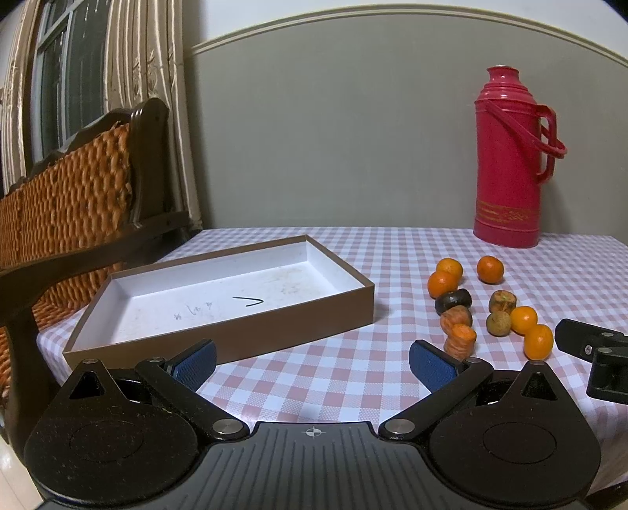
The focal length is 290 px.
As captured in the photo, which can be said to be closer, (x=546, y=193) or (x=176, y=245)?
(x=546, y=193)

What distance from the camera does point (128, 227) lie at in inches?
23.54

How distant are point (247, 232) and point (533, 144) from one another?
2.123 ft

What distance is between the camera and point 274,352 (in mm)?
275

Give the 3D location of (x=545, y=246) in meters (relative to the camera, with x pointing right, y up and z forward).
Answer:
(0.483, 0.052, 0.471)

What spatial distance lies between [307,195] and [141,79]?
2.028 ft

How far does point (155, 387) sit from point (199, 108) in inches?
32.92

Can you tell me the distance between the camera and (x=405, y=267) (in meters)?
0.444

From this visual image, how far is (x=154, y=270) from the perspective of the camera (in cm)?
40.0

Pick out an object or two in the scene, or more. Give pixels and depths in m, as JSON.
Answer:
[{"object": "wooden wicker-backed chair", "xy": [71, 203], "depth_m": 0.683}]

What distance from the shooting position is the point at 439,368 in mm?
108

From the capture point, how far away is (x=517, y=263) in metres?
0.415

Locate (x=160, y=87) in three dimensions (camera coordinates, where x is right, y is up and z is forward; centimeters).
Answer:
(-43.3, 51.8, 62.7)

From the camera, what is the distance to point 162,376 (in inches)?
3.19

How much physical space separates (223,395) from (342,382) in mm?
101

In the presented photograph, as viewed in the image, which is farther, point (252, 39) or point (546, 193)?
point (252, 39)

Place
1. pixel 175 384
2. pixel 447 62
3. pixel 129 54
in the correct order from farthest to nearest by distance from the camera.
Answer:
pixel 129 54, pixel 447 62, pixel 175 384

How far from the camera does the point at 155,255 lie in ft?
2.111
